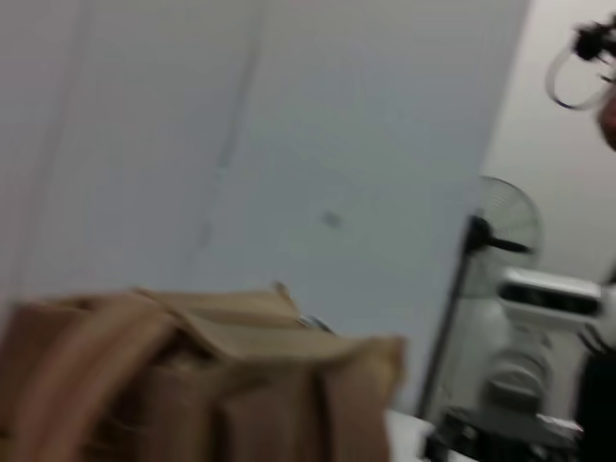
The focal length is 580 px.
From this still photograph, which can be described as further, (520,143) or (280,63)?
(520,143)

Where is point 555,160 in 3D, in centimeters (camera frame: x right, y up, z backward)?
(103.2, 29.9, -240.2)

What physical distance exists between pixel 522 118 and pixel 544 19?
38.2cm

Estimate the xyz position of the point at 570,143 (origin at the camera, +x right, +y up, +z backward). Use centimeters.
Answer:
(108.2, 36.2, -238.5)

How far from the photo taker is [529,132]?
2.416 meters

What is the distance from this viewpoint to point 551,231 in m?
2.422

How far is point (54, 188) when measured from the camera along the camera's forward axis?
1.971 feet

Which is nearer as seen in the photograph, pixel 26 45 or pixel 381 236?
pixel 26 45

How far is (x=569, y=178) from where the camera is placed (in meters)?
2.396

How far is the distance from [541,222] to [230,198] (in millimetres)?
1822

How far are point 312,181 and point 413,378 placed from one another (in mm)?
350

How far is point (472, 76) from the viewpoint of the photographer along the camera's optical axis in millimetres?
880

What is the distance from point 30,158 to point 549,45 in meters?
2.257

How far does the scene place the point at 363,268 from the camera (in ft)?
3.061

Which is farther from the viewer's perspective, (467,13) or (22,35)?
(467,13)

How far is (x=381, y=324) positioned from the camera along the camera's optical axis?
0.932 metres

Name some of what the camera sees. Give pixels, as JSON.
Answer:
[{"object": "standing fan", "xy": [500, 242]}]

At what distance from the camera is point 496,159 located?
96.83 inches
